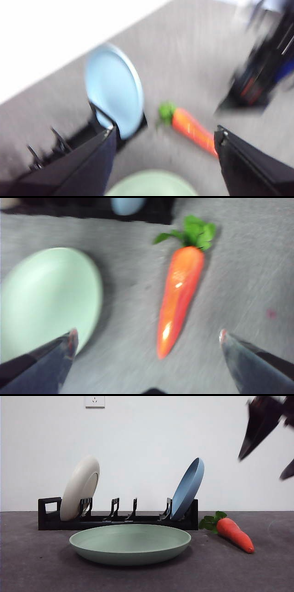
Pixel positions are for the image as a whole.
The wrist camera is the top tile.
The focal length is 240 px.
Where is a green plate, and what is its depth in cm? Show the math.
Position in the image: (151, 193)
Opposite edges: (109, 191), (194, 191)
Size in the image = 194 - 109 = 85 px
True size ~ 16.7 cm
Depth = focal length * true size / size in the image = 240 * 16.7 / 85 = 47.2 cm
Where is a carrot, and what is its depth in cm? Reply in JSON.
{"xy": [194, 129], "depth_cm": 52.1}
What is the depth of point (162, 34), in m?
0.852
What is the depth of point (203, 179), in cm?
46.6
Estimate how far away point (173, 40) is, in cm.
81.8
